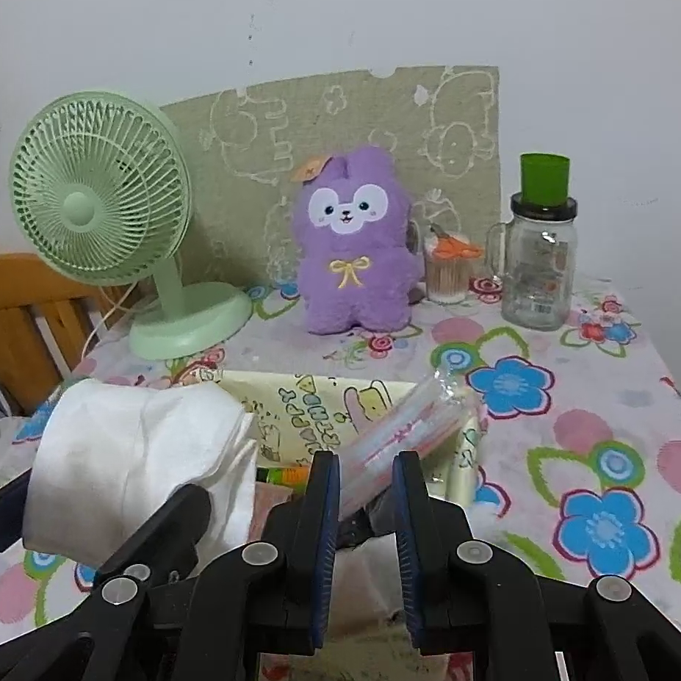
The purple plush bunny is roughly 12 centimeters across.
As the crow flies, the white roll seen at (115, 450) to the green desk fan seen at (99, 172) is 34 centimeters.
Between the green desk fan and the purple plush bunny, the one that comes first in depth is the green desk fan.
